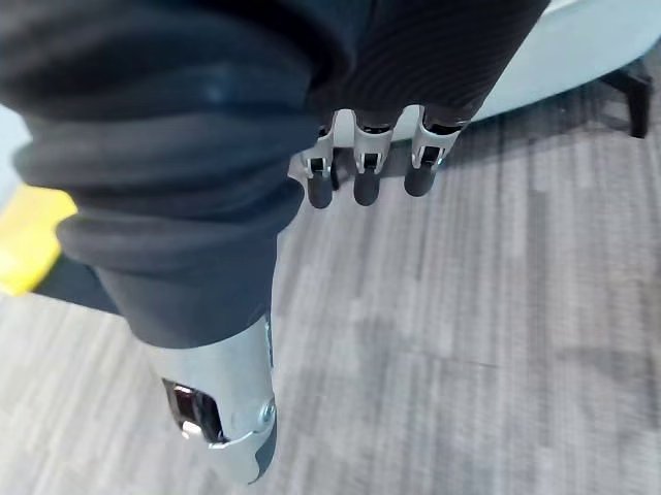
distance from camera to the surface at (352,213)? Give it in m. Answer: 0.777 meters.
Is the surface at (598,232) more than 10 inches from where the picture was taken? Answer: yes
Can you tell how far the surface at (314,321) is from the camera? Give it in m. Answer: It's 0.692 meters away.
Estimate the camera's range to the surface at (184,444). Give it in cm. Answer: It's about 70.4 centimeters away.
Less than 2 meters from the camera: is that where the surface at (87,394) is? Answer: yes
